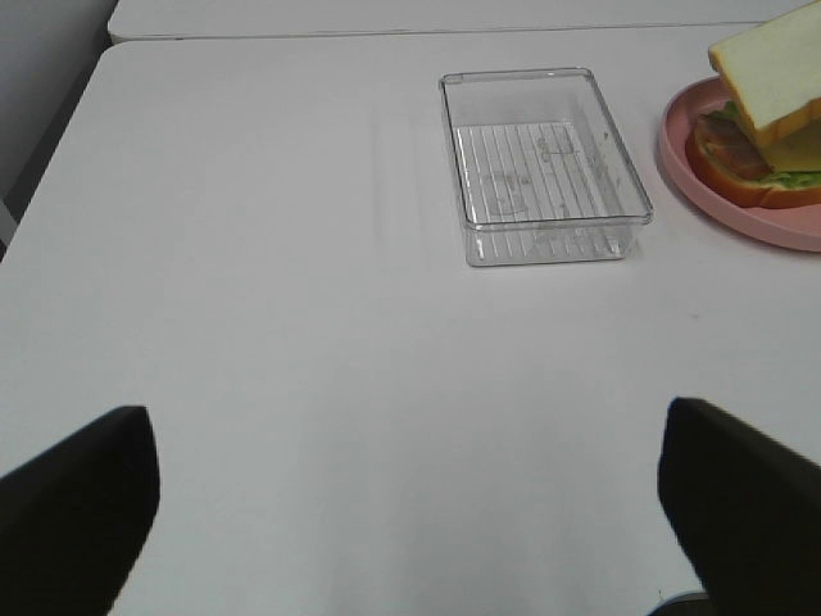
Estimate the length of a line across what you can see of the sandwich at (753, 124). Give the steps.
True span ≈ 13.6 cm
Opposite edges: (753, 28), (753, 205)
Span in pixels = 205 - 28 = 177 px
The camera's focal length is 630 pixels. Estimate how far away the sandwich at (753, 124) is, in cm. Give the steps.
Depth = focal length · true span / span in pixels = 630 · 13.6 / 177 = 48.4 cm
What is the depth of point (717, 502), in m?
0.103
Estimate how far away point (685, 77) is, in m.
0.640
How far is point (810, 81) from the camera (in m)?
0.465
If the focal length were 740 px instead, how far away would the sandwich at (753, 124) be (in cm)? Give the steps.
Depth = focal length · true span / span in pixels = 740 · 13.6 / 177 = 56.9 cm
